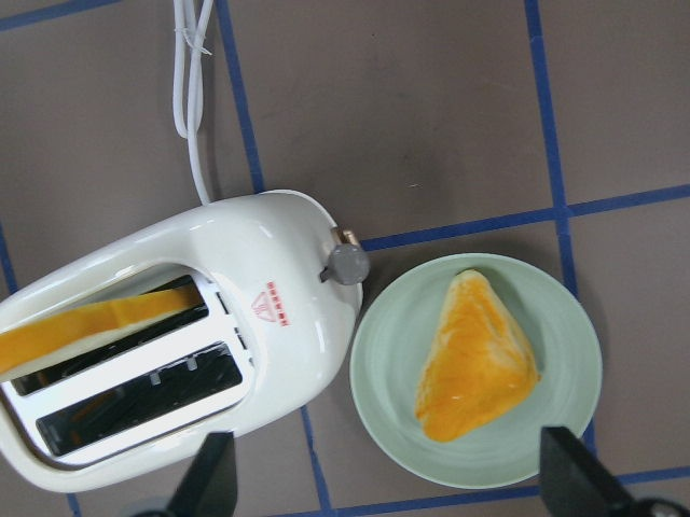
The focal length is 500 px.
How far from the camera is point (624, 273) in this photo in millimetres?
404

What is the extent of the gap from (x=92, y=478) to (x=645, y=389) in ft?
1.371

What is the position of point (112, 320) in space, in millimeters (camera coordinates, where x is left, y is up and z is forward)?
(106, -28, 227)

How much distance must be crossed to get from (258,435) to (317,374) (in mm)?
217

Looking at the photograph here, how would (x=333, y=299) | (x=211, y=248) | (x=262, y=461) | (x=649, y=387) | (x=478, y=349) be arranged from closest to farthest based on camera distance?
(x=211, y=248), (x=333, y=299), (x=478, y=349), (x=649, y=387), (x=262, y=461)

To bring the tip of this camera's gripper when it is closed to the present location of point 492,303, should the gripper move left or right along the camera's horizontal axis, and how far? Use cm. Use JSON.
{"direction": "right", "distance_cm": 9.8}

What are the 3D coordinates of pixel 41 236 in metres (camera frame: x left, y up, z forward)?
(0.271, 0.020, 0.444)

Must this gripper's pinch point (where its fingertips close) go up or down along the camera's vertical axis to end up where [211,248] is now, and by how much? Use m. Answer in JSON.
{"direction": "up", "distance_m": 0.063}

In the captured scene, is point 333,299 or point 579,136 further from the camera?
point 579,136

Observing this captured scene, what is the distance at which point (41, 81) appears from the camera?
422mm

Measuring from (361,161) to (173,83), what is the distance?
16.8cm

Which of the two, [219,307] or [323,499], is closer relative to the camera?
[219,307]

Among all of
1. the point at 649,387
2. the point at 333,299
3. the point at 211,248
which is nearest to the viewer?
the point at 211,248

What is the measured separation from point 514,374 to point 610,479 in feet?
0.881

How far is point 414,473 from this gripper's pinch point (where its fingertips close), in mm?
288

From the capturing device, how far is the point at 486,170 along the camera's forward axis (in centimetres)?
40.2

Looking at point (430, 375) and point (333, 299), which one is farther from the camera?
point (430, 375)

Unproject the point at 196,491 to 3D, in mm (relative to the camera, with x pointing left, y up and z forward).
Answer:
(34, -53, 113)

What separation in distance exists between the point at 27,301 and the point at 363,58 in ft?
0.951

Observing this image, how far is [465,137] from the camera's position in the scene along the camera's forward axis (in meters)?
0.400

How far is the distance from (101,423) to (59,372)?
58 mm

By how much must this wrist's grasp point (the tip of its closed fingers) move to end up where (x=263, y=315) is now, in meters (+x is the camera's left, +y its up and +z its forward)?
(0.056, 0.028, 0.106)

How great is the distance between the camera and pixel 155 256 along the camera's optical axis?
0.870 ft

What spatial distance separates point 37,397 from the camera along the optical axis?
0.293 meters

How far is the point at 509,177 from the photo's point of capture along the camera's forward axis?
1.316ft

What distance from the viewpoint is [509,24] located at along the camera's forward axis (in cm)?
38.4

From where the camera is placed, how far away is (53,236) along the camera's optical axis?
0.443 metres
